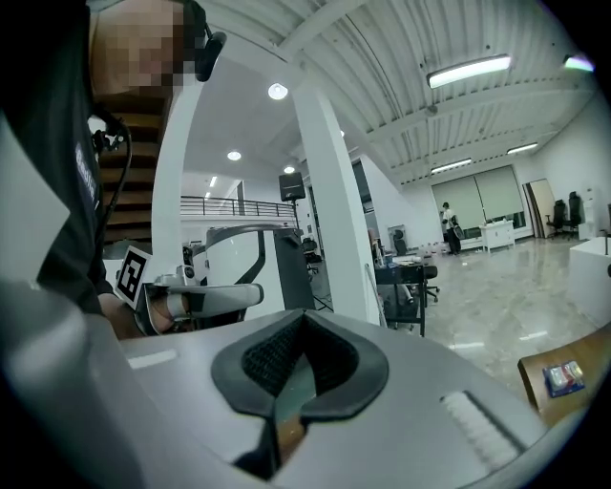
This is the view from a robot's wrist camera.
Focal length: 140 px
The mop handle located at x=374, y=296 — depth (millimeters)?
856 mm

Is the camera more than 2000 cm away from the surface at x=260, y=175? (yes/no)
No

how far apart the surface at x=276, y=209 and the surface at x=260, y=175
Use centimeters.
200.5 cm

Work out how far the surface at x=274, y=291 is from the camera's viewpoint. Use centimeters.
84.3 cm

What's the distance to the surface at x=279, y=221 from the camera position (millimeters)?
7644 mm

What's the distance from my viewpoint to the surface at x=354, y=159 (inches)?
239.5 in

